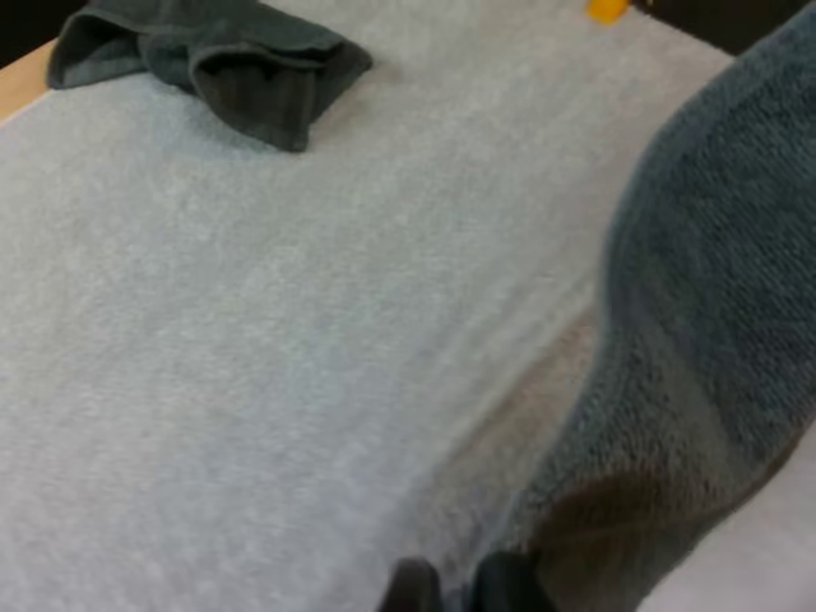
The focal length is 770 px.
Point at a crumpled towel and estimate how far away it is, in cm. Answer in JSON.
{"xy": [218, 58], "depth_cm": 51.1}
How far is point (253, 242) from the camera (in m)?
0.475
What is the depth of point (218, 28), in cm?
53.3
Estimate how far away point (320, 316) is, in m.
0.452
